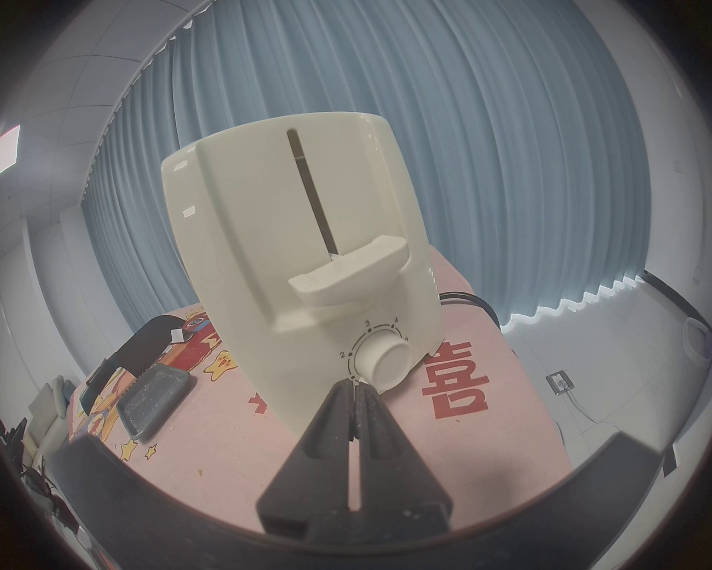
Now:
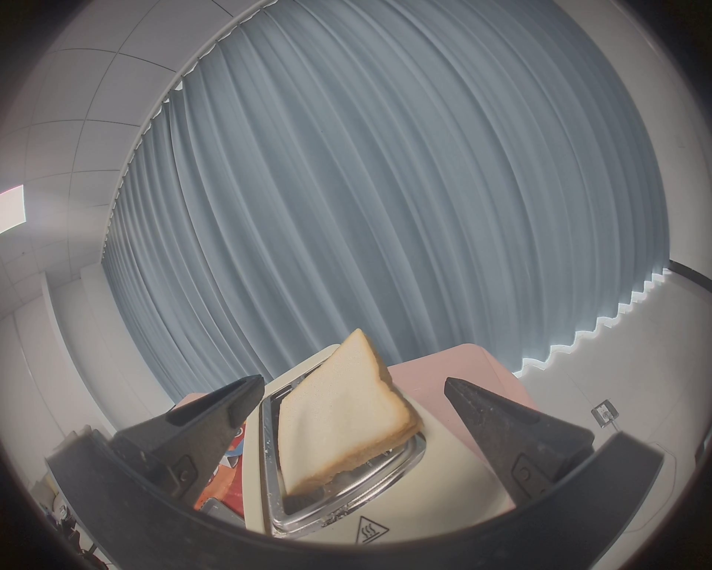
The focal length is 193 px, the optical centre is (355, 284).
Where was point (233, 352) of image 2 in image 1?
hidden
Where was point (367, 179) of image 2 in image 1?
hidden
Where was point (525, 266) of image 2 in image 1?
[494, 227]
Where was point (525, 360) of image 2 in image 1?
hidden
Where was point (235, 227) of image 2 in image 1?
hidden
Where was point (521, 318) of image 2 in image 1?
[486, 277]
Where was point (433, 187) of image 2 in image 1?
[416, 137]
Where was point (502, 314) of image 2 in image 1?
[467, 269]
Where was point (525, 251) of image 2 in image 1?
[496, 212]
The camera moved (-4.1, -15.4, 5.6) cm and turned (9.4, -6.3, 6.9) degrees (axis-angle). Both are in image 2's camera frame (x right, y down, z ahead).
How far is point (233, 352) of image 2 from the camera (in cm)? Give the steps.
In image 1: hidden, so can't triangulate
Depth ≈ 118.0 cm
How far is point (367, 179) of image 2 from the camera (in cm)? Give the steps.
In image 1: hidden, so can't triangulate
Depth ≈ 71.1 cm
